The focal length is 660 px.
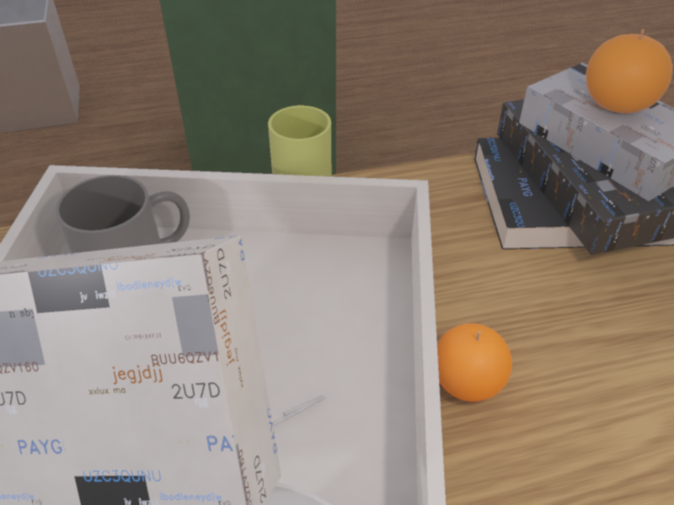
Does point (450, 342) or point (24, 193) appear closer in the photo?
point (450, 342)

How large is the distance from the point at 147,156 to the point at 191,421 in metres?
1.766

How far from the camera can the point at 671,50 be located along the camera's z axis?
251.2cm

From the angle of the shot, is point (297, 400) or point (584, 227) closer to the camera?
point (297, 400)

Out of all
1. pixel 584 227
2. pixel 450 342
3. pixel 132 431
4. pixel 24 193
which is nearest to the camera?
pixel 132 431

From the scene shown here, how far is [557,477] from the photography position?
52.4cm

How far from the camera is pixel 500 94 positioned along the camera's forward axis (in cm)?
227.8

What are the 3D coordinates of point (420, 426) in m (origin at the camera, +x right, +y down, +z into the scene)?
(0.065, 0.135, 0.509)

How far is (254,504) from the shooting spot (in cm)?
38.3

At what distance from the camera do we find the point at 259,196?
2.273 ft

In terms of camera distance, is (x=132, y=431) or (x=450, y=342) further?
(x=450, y=342)

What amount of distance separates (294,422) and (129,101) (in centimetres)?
193.6

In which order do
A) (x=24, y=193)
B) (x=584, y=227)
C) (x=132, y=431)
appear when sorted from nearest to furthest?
(x=132, y=431)
(x=584, y=227)
(x=24, y=193)

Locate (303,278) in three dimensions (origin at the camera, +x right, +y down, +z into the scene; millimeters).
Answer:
(-34, 27, 678)

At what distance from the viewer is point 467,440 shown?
21.57 inches

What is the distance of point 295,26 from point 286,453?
4.034ft

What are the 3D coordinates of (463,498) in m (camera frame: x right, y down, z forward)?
(0.099, 0.192, 0.512)

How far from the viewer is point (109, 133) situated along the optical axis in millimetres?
2108

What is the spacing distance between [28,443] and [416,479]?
286mm

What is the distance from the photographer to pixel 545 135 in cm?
72.3

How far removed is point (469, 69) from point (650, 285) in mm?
1876

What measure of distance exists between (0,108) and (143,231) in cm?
173.2

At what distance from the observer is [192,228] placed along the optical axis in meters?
0.732
